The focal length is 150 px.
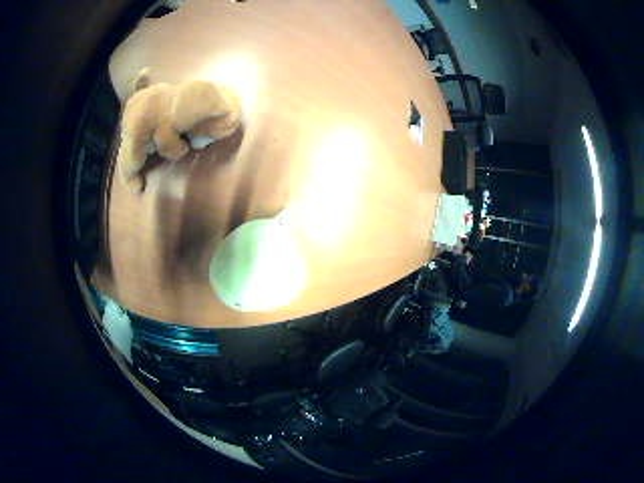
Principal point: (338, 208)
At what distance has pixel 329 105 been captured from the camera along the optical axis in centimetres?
27.7

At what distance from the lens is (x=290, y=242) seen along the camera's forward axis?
169mm

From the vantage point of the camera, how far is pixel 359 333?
185.1 cm

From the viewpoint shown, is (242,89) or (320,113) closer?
(242,89)

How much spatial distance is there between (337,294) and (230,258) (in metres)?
0.319

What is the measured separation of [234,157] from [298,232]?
0.555ft

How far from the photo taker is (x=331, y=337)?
4.916 feet

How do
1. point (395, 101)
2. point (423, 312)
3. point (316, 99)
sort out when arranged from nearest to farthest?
point (316, 99)
point (395, 101)
point (423, 312)

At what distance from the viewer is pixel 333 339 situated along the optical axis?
1.509 metres

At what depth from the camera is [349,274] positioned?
0.389 metres

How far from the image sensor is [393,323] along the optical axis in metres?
1.355

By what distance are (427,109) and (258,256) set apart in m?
0.971

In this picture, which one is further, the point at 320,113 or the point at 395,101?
the point at 395,101

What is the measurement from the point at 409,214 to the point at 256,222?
580mm

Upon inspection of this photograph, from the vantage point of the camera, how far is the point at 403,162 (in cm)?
50.8

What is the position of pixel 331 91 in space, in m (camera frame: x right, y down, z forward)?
(-0.018, -0.247, 0.273)

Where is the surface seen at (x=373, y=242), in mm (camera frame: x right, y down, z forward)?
(103, 111, 440)

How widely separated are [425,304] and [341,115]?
7.767 ft

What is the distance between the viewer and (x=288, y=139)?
9.32 inches

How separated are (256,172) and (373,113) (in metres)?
0.341

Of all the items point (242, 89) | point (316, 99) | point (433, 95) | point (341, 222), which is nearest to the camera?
point (242, 89)

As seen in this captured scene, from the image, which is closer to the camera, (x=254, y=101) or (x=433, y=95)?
(x=254, y=101)

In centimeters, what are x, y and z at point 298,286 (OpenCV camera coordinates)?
(-5.1, 10.2, 17.0)
